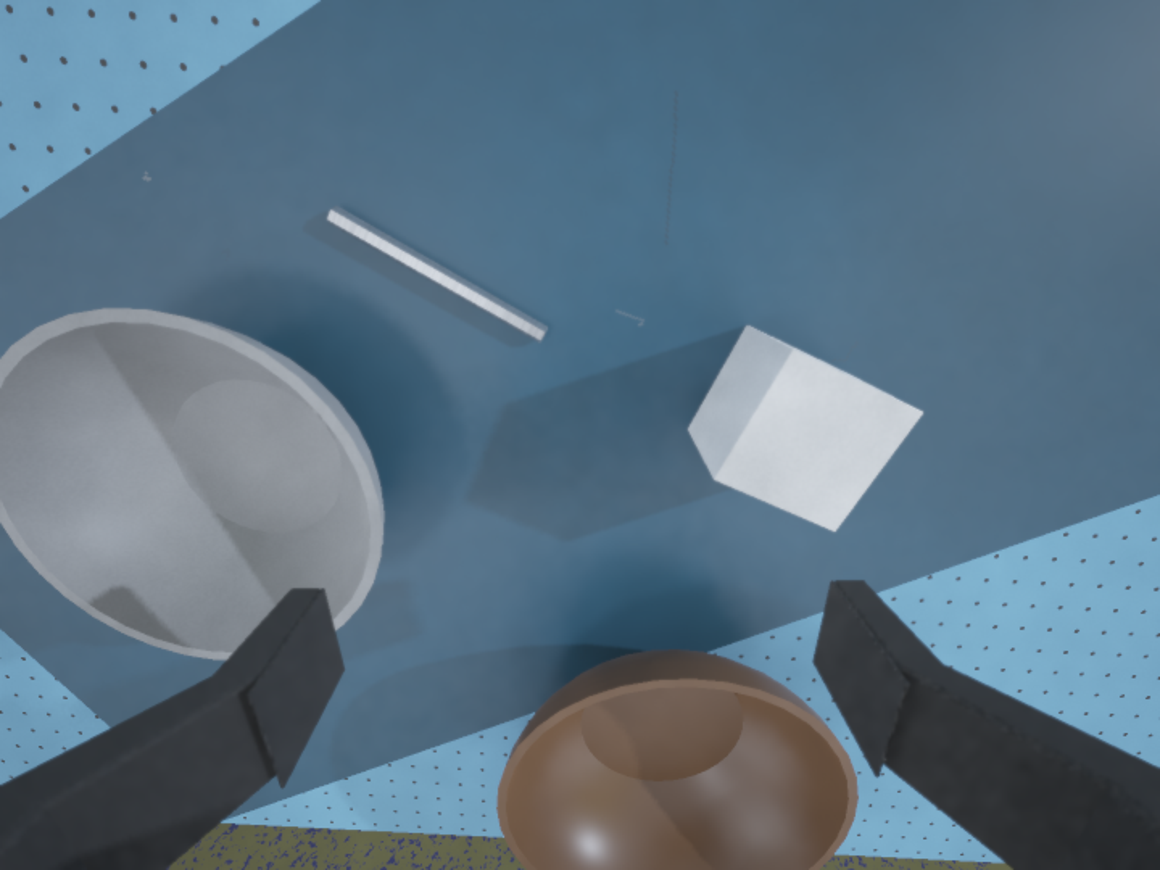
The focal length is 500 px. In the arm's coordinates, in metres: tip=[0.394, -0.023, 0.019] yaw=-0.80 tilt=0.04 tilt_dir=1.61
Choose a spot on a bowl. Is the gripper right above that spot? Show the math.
Bowl: pixel (181, 477)
Spot straight below the gripper: (582, 496)
Gap right in the picture ≈ -0.126 m
Gap up in the picture ≈ 0.009 m
Picture right, in the arm's axes = (cos(yaw), sin(yaw)) = (cos(-0.80), sin(-0.80)) = (0.697, -0.717)
Picture up, in the arm's axes = (-sin(yaw), cos(yaw)) = (0.717, 0.697)
Move = gap right · picture right + gap up · picture up = -0.126 · (0.697, -0.717) + 0.009 · (0.717, 0.697) = (-0.081, 0.097) m
New position = tip + move = (0.394, -0.023) + (-0.081, 0.097) = (0.313, 0.074) m
Length of the move = √((-0.081)² + 0.097²) = 0.126 m
Lined up (within 0.02 m)? 0.126 ≥ 0.02, so no
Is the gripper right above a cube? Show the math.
Cube: pixel (796, 429)
Spot straight below the gripper: (582, 496)
Gap right in the picture ≈ 0.050 m
Gap up in the picture ≈ 0.036 m
Picture right, in the arm's axes = (cos(yaw), sin(yaw)) = (cos(-0.80), sin(-0.80)) = (0.697, -0.717)
Picture up, in the arm's axes = (-sin(yaw), cos(yaw)) = (0.717, 0.697)
Move = gap right · picture right + gap up · picture up = 0.050 · (0.697, -0.717) + 0.036 · (0.717, 0.697) = (0.061, -0.011) m
New position = tip + move = (0.394, -0.023) + (0.061, -0.011) = (0.455, -0.034) m
Length of the move = √(0.061² + (-0.011)²) = 0.062 m
Lined up (within 0.02 m)? 0.062 ≥ 0.02, so no
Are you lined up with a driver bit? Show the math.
Driver bit: pixel (435, 273)
Spot straight below the gripper: (582, 496)
Gap right in the picture ≈ -0.038 m
Gap up in the picture ≈ 0.069 m
Picture right, in the arm's axes = (cos(yaw), sin(yaw)) = (cos(-0.80), sin(-0.80)) = (0.697, -0.717)
Picture up, in the arm's axes = (-sin(yaw), cos(yaw)) = (0.717, 0.697)
Move = gap right · picture right + gap up · picture up = -0.038 · (0.697, -0.717) + 0.069 · (0.717, 0.697) = (0.023, 0.075) m
New position = tip + move = (0.394, -0.023) + (0.023, 0.075) = (0.417, 0.052) m
Length of the move = √(0.023² + 0.075²) = 0.078 m
Lined up (within 0.02 m)? 0.078 ≥ 0.02, so no
